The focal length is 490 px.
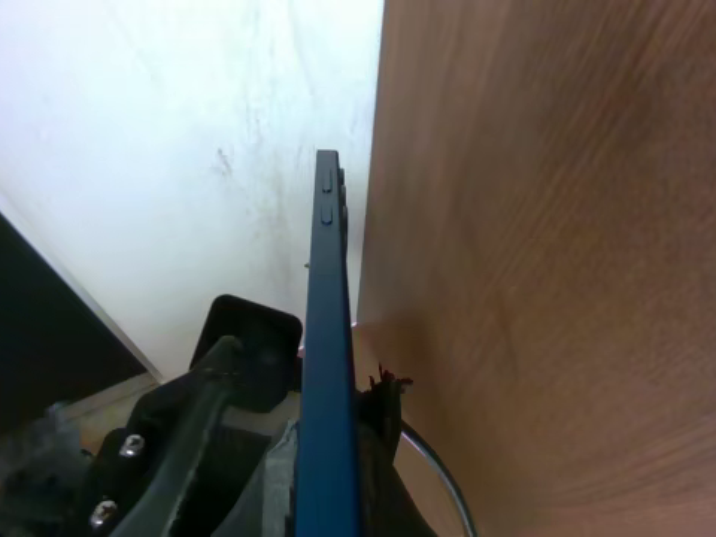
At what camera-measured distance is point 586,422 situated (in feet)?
1.26

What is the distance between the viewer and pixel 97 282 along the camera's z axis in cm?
55.0

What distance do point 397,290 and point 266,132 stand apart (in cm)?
29.8

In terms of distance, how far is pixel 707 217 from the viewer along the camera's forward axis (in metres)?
0.24

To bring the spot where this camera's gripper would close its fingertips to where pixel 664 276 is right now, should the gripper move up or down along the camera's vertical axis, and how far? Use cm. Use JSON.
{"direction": "up", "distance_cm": 3.0}

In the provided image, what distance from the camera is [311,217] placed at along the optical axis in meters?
0.64

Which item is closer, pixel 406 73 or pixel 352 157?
pixel 406 73

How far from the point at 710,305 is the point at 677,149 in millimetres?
81

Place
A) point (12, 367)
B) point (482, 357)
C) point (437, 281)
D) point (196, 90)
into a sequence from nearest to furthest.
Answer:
point (196, 90) < point (482, 357) < point (437, 281) < point (12, 367)

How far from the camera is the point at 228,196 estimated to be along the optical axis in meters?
0.54

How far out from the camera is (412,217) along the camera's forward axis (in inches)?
21.47

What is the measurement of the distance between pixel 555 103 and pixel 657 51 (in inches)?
2.78

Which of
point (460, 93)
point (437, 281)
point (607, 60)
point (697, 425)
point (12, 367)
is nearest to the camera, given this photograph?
point (607, 60)

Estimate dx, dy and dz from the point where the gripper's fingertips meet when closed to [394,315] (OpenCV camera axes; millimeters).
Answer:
(59, 37, 647)

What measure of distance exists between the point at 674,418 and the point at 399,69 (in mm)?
351

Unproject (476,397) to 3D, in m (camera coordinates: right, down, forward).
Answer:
(0.137, 0.150, 0.567)

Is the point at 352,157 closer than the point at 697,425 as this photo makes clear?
No

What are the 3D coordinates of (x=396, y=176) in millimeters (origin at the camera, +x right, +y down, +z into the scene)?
(42, -103, 548)

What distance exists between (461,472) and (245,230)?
46.7 centimetres

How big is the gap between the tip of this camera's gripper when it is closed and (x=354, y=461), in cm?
2.4

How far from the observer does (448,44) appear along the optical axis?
368 millimetres

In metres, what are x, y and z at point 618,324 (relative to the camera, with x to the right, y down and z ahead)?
(0.166, 0.036, 0.316)

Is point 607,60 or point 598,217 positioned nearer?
point 607,60

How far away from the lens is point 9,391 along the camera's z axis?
0.80m

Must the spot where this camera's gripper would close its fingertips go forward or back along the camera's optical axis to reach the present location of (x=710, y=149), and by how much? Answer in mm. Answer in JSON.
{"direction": "forward", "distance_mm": 128}

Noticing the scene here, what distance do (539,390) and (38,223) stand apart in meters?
0.49

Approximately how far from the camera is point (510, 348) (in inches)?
17.84
